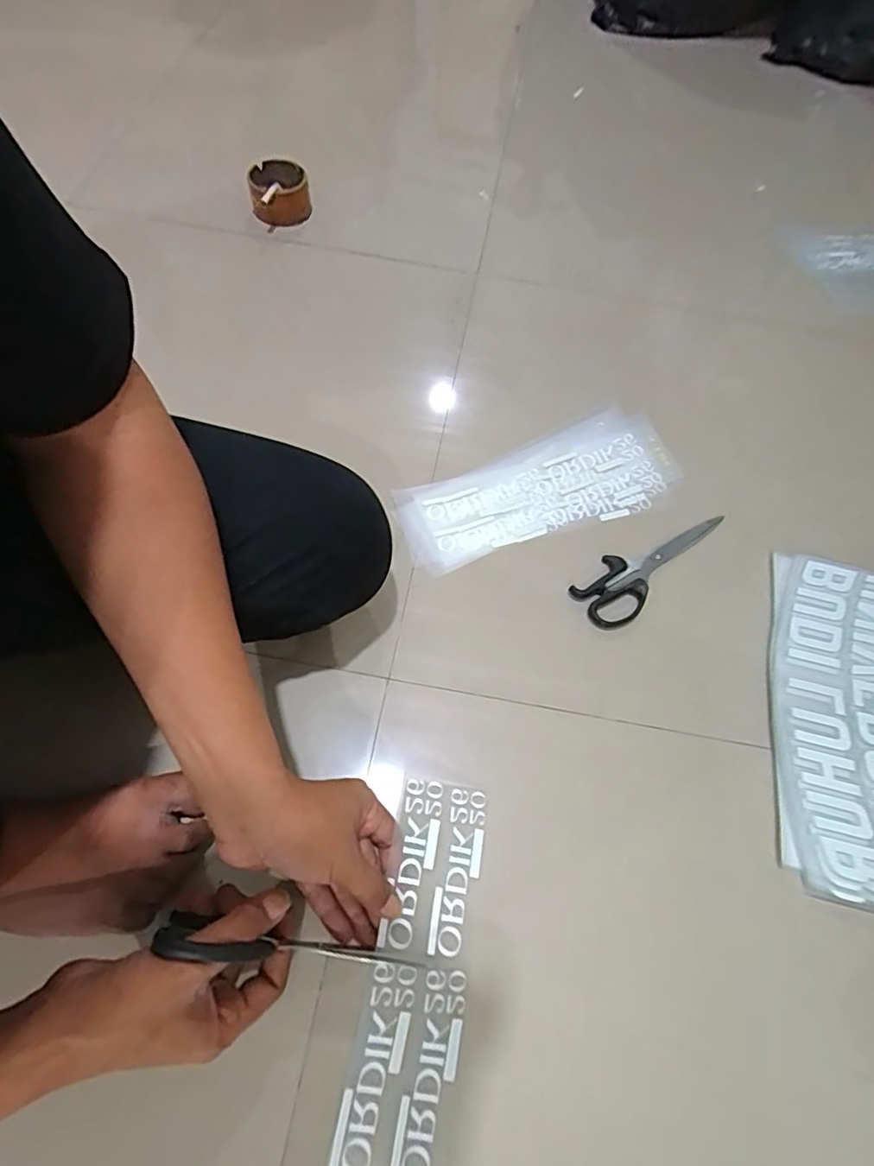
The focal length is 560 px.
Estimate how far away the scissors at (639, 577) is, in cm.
57.9
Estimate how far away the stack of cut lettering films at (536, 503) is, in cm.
62.5
